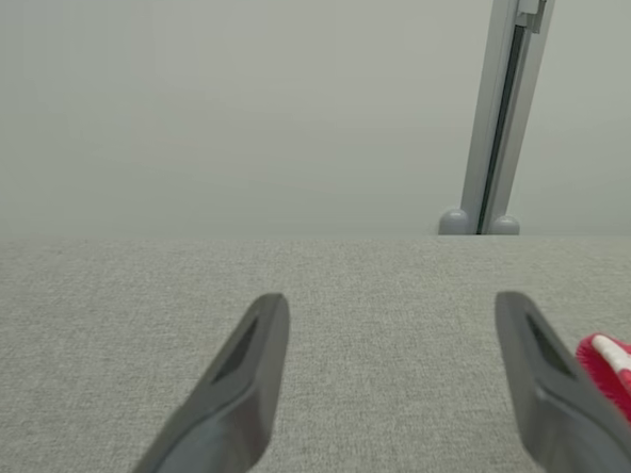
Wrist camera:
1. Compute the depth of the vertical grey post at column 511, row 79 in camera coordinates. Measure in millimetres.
616 mm
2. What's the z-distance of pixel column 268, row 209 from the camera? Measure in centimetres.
69.4 cm
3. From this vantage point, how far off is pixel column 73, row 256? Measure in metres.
0.358 m
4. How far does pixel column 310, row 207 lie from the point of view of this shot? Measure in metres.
0.691 m
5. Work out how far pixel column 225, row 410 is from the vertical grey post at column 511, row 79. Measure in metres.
0.631 m
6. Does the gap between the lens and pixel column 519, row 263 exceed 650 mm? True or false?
false
